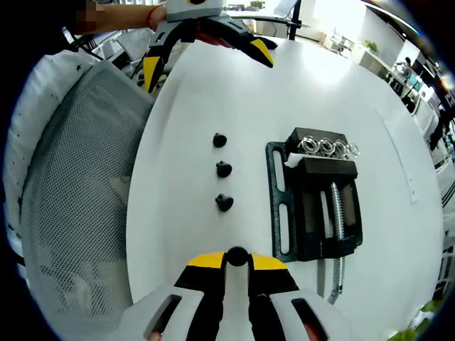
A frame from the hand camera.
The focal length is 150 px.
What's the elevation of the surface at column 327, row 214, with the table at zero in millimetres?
26 millimetres
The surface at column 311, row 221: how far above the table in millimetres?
26 millimetres
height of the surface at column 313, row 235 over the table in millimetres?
24 millimetres
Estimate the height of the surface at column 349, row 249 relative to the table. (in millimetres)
45 millimetres
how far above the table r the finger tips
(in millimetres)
32 millimetres
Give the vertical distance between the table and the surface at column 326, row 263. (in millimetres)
0 millimetres
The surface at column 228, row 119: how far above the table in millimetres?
0 millimetres
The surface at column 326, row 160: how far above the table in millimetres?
45 millimetres
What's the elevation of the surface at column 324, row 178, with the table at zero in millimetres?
38 millimetres
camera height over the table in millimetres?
171 millimetres
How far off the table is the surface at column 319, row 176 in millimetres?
40 millimetres
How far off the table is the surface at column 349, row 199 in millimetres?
27 millimetres
